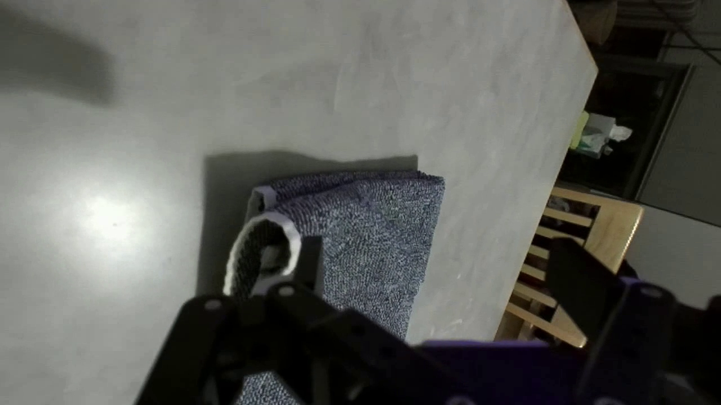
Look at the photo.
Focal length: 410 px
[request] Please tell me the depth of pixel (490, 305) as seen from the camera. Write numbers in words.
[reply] Seventy-nine centimetres.
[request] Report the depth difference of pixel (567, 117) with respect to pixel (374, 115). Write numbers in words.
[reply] Forty-four centimetres.
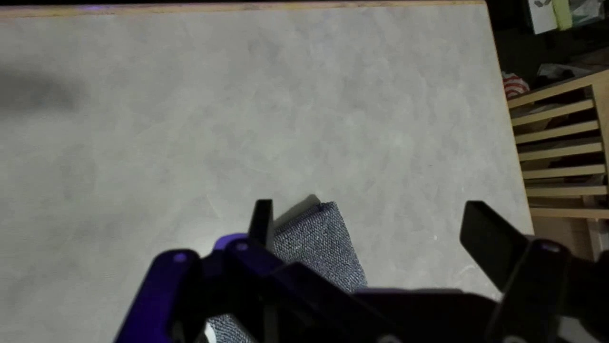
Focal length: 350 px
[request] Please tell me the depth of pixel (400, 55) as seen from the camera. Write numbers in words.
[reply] Fifty-seven centimetres.
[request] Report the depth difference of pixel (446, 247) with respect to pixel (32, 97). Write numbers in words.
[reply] Thirty-three centimetres.
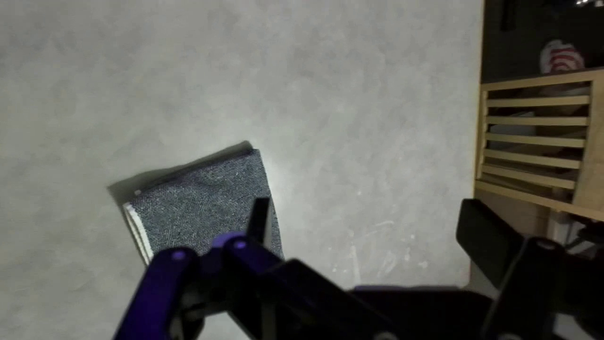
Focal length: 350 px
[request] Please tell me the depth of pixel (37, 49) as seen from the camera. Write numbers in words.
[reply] Forty-three centimetres.
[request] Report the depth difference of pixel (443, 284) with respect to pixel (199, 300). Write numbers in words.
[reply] Eighty-two centimetres.
